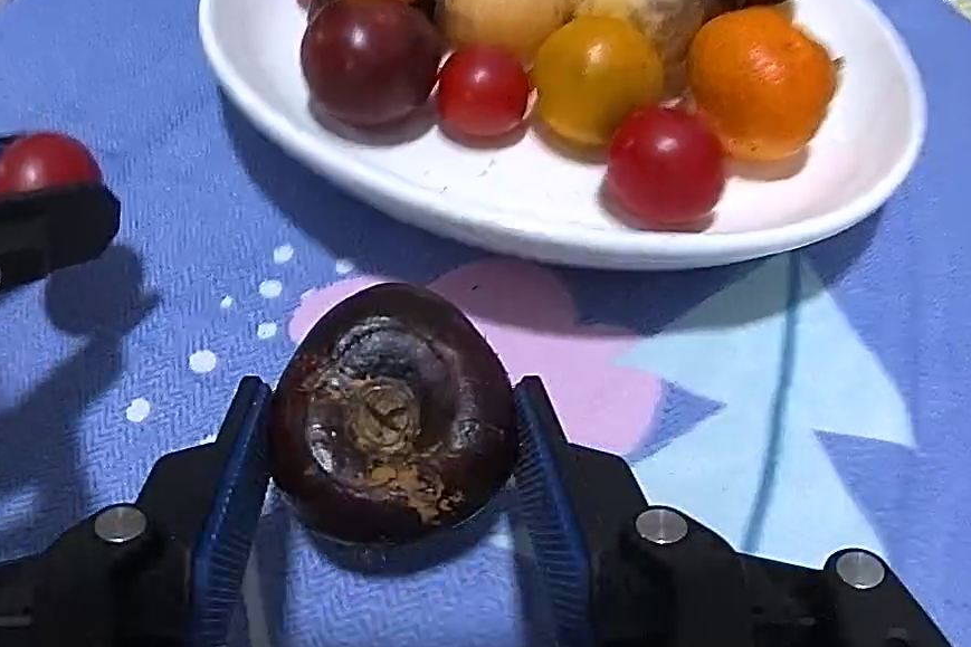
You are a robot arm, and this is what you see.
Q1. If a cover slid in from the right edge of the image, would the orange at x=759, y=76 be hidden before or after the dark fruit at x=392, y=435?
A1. before

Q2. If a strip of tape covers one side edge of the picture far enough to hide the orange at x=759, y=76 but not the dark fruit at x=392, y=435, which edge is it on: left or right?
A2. right

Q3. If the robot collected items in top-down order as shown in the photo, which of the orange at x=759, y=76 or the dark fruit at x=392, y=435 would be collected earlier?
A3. the orange

